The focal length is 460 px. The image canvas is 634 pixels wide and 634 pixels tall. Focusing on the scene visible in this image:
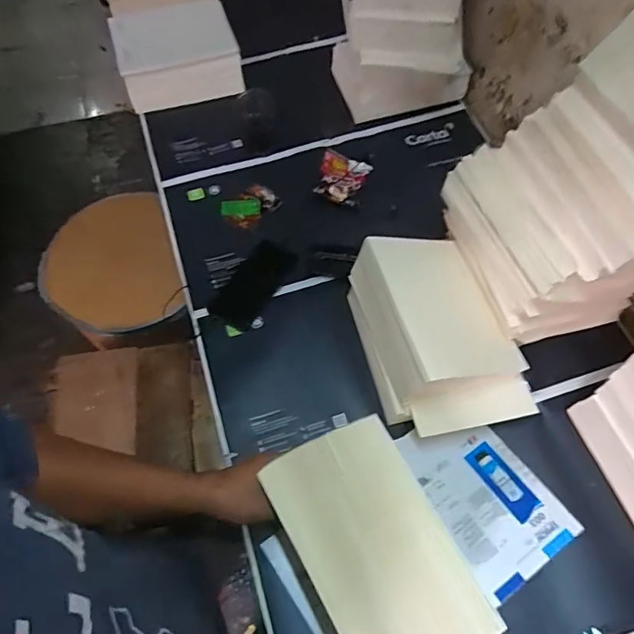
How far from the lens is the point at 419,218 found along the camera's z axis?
0.770m

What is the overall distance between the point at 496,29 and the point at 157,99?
646 mm

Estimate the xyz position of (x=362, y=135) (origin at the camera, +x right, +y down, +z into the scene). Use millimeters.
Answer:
(87, -345, 907)

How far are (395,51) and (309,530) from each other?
0.746 meters

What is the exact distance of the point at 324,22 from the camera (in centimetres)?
129.6

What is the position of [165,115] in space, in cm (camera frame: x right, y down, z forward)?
(-31.2, -41.4, 97.7)

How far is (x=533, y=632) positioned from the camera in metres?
0.507

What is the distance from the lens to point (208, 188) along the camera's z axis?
83.9 cm

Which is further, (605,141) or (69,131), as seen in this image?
(69,131)

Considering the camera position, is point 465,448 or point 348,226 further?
point 348,226

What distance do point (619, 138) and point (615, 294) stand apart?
193 millimetres

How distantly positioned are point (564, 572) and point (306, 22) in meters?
1.379

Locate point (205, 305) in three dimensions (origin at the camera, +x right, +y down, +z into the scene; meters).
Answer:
(-0.177, -0.018, 0.732)

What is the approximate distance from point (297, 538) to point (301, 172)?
0.624 metres

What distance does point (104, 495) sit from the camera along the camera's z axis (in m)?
0.425

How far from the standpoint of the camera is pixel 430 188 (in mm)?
797

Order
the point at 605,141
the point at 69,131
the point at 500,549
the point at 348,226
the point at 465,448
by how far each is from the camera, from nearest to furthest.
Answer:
1. the point at 605,141
2. the point at 500,549
3. the point at 465,448
4. the point at 348,226
5. the point at 69,131

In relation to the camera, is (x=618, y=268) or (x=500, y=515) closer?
(x=618, y=268)

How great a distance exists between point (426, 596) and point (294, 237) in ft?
1.822

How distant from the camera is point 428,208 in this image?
0.773 m

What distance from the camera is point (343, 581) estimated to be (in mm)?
406

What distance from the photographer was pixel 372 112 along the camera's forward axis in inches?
35.99

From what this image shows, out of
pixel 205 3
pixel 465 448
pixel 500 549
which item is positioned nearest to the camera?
pixel 500 549
